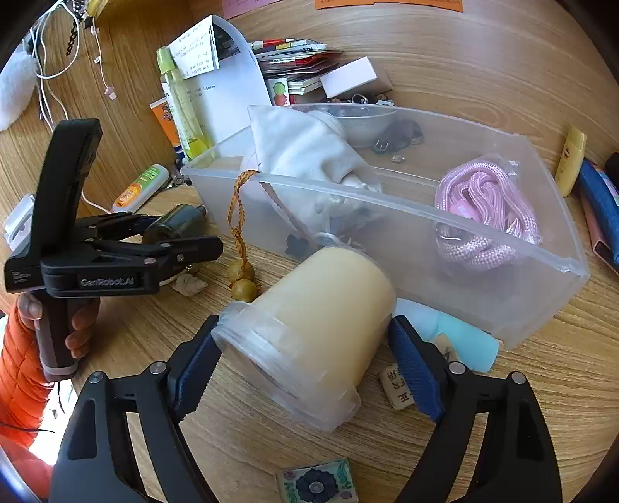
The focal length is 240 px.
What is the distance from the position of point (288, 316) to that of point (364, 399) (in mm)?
69

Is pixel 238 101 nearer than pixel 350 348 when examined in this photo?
No

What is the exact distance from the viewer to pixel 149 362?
13.5 centimetres

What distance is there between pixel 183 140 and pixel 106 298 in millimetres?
253

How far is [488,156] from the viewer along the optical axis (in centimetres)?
15.7

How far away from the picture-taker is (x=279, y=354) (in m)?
0.070

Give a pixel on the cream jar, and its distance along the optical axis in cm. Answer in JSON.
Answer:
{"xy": [313, 337], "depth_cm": 7.6}

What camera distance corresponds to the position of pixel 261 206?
143 millimetres

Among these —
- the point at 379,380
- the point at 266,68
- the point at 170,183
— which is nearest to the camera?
the point at 379,380

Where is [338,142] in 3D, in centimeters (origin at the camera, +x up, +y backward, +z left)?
(7.6, -14.5, -2.2)

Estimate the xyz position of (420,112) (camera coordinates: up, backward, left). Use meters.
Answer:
(0.131, -0.170, -0.104)

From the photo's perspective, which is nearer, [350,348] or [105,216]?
[350,348]

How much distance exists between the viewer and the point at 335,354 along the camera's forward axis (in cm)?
7.6

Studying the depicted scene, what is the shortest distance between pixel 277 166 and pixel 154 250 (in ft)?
0.319

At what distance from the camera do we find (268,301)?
90mm

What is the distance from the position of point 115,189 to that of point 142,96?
0.170m

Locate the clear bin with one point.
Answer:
(503, 271)

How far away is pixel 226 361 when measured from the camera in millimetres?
132

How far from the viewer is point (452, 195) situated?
0.526ft
